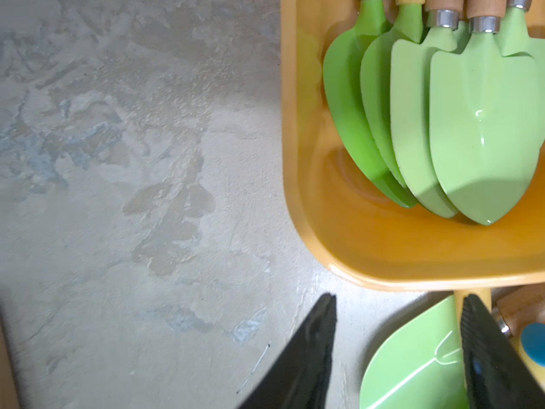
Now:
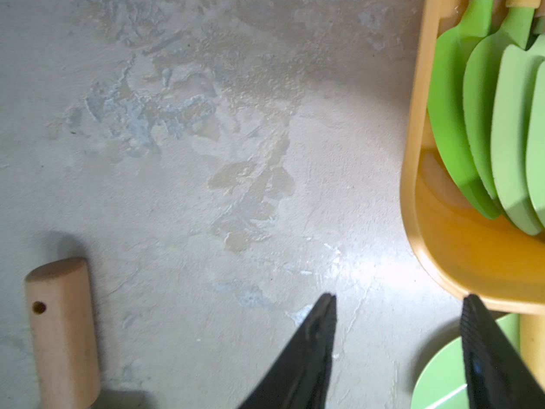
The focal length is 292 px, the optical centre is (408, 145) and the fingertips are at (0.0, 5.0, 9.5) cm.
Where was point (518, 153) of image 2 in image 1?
[424, 141]
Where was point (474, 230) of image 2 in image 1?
[398, 220]
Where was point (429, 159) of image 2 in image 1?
[343, 159]
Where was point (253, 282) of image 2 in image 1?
[183, 305]
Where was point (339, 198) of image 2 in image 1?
[262, 208]
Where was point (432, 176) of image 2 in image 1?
[351, 175]
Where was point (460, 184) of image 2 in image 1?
[372, 178]
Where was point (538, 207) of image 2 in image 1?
[449, 190]
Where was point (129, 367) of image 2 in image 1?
out of view
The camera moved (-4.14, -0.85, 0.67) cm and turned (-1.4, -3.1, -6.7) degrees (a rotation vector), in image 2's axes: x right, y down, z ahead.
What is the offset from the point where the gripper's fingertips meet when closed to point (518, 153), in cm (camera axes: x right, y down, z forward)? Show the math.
In image 1: (424, 141)
Lens distortion: small
With the camera's turn undone = (424, 141) rotated by (1.4, 3.1, 6.7) degrees = (441, 137)
Parallax in x = 441 - 518 = -77 px
Pixels from centre = 441 - 408 = 33 px
Depth = (focal length * move right - pixels from centre * move ahead) / parallax = (292 * (-4.14) - 33 * 0.67) / (-77) = (-1208.88 - 22.11) / (-77) = -1230.99 / (-77) = 16.0 cm
Right of the camera = (x - centre x) * depth / focal length = (518 - 408) * 16.0 / 292 = 6.0 cm
Down from the camera = (y - centre y) * depth / focal length = (153 - 145) * 16.0 / 292 = 0.4 cm
Offset = (right, down, depth) - fingertips = (6.0, 0.4, 16.0) - (0.0, 5.0, 9.5) = (6.0, -4.6, 6.5) cm
Between the fingers? no
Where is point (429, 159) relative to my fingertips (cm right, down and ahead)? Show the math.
In image 1: (343, 159)
Lens distortion: small
With the camera's turn undone = (343, 159) rotated by (1.4, 3.1, 6.7) degrees = (359, 145)
Parallax in x = 359 - 429 = -70 px
Pixels from centre = 359 - 408 = -49 px
Depth = (focal length * move right - pixels from centre * move ahead) / parallax = (292 * (-4.14) - (-49) * 0.67) / (-70) = (-1208.88 - (-32.83)) / (-70) = -1176.05 / (-70) = 16.8 cm
Right of the camera = (x - centre x) * depth / focal length = (429 - 408) * 16.8 / 292 = 1.2 cm
Down from the camera = (y - centre y) * depth / focal length = (159 - 145) * 16.8 / 292 = 0.8 cm
Offset = (right, down, depth) - fingertips = (1.2, 0.8, 16.8) - (0.0, 5.0, 9.5) = (1.2, -4.2, 7.3) cm
Between the fingers? no
